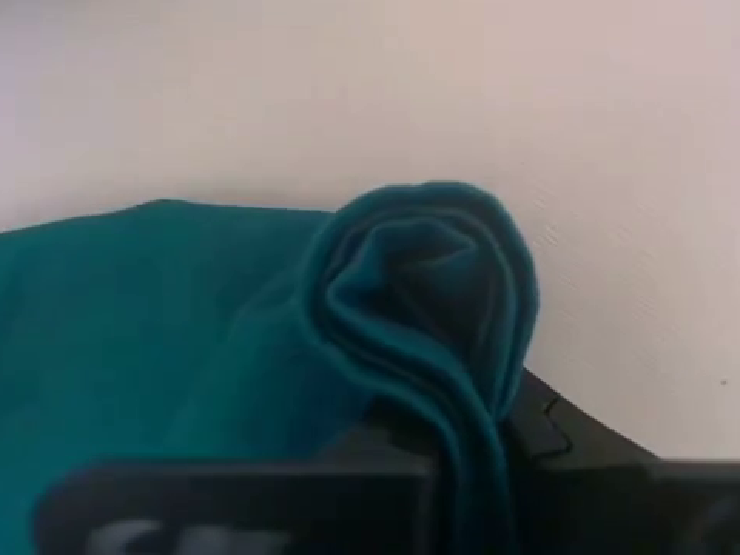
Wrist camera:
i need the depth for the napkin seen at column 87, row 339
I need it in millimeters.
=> 139 mm from the camera.
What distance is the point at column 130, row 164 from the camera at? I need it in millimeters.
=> Looks like 142 mm.
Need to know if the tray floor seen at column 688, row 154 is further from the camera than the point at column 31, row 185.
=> no
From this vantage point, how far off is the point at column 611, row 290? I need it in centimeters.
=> About 13.0 cm.
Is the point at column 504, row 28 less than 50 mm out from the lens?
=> no
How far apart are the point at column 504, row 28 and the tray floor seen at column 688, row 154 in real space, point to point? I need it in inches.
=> Roughly 2.2 in.
